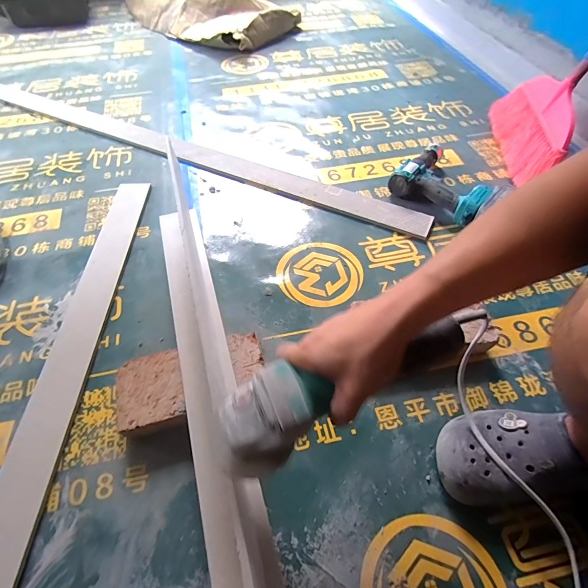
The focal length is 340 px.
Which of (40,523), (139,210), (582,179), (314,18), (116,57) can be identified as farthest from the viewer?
(314,18)

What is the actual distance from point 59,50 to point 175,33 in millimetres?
443

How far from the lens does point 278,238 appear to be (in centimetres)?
73.6

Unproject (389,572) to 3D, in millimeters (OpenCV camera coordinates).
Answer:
(114, 335, 408)

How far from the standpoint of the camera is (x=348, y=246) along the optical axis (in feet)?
2.333

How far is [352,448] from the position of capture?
48.3cm

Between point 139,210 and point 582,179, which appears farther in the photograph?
point 139,210

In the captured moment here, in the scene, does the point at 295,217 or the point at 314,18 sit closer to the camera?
the point at 295,217

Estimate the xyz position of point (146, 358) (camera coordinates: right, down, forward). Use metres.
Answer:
(-0.230, 0.101, 0.510)

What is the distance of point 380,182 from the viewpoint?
822 mm

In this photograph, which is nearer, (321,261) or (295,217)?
(321,261)

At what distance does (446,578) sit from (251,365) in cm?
35.1

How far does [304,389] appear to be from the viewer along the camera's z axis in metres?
0.313

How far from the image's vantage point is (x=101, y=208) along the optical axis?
2.523 feet

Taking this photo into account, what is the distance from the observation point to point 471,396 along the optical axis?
533 mm

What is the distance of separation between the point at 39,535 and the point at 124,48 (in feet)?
5.091

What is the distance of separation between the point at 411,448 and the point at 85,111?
1228mm

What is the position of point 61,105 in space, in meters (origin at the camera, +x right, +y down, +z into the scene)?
(-0.726, -0.586, 1.020)

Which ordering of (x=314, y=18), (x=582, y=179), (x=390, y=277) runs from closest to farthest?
(x=582, y=179) → (x=390, y=277) → (x=314, y=18)

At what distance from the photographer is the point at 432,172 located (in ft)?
2.568

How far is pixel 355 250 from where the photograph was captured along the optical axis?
2.316 ft

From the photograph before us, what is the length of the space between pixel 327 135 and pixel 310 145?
66 millimetres

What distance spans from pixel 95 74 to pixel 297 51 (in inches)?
28.00
